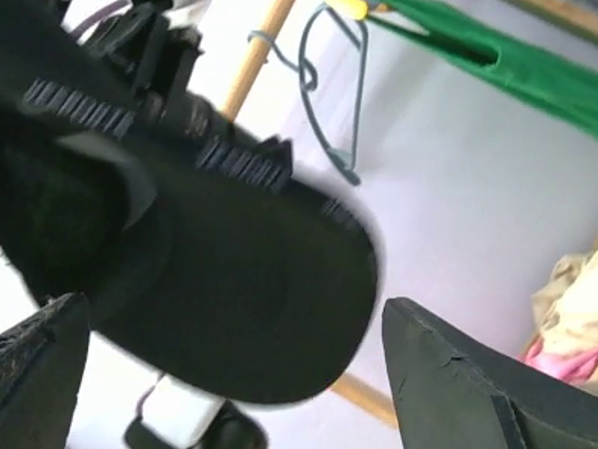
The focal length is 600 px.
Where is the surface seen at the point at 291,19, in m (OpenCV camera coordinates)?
(-0.011, -0.274, 0.798)

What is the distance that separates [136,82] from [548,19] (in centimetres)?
58.0

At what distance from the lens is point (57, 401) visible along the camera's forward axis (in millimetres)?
119

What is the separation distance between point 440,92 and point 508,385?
0.81m

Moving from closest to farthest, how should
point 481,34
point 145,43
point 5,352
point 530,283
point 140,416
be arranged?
point 5,352
point 145,43
point 140,416
point 481,34
point 530,283

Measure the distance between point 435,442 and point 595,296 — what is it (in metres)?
0.65

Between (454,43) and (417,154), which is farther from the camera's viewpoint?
(417,154)

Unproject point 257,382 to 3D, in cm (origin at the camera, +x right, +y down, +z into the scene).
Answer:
(-1.7, 6.3, 23.8)

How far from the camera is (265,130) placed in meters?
0.91

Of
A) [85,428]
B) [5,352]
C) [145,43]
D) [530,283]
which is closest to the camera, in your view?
[5,352]

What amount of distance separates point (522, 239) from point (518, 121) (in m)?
0.17

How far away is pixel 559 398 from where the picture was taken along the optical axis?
0.09 metres

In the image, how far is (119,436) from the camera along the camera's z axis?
98.2 centimetres

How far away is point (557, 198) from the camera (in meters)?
0.85

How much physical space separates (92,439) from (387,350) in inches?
38.69

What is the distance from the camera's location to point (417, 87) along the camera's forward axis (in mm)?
865

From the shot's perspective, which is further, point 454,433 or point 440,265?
point 440,265

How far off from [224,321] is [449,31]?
1.520 feet

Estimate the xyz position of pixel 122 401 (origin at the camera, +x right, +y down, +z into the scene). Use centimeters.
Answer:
(-29.6, 29.6, 97.7)

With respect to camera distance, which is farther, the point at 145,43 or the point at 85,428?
the point at 85,428

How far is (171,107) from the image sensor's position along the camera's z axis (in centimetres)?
32.7

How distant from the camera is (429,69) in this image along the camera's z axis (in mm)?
860

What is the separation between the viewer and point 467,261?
2.884ft
